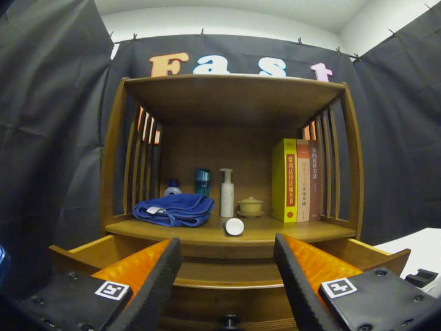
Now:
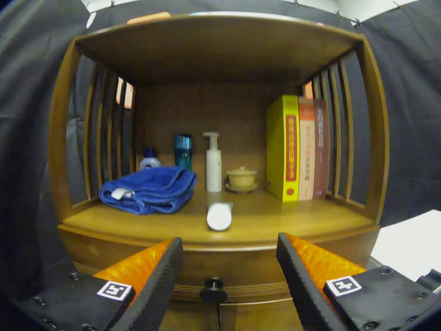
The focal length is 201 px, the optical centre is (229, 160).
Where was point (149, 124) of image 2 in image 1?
[173, 159]
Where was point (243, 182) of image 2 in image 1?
[252, 209]
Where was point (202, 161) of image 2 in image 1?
[218, 192]
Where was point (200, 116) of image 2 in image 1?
[217, 155]
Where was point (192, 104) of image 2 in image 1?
[211, 142]
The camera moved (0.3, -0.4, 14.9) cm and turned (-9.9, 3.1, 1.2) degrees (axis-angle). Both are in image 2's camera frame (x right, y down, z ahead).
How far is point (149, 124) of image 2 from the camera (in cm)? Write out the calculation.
In image 1: (173, 159)
Lens distortion: too large to triangulate
Depth by eye ≈ 67.2 cm
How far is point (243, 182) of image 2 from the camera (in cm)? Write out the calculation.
In image 1: (252, 209)
Lens distortion: too large to triangulate
Depth by eye ≈ 59.6 cm
